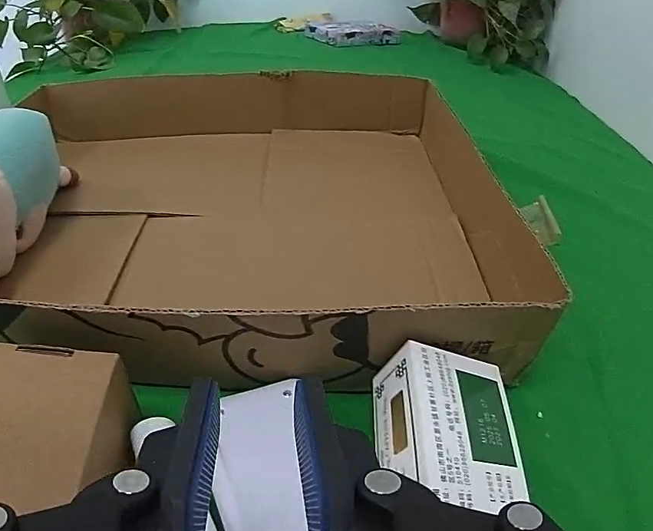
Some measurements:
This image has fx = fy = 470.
1. What's the additional depth of pixel 337,296 compared with pixel 265,462? Answer in a sentence.
In this image, pixel 337,296 is behind pixel 265,462 by roughly 11.6 cm.
2. The cardboard tray near 509,212 is it farther from camera than pixel 578,143? Answer yes or no.
no
3. Depth reading at pixel 76,410? Answer in a sentence.
From the viewpoint of this photo, pixel 76,410 is 16.6 cm away.
4. How far away does pixel 194,232 sit from the point where this was shot? Answer in a sentence.
From the look of it, pixel 194,232 is 35.9 cm from the camera.
5. Pixel 265,462 is how far from the cardboard tray near 509,212? Answer in a sentence.
The 3D distance between the cardboard tray near 509,212 and pixel 265,462 comes to 22.4 cm.
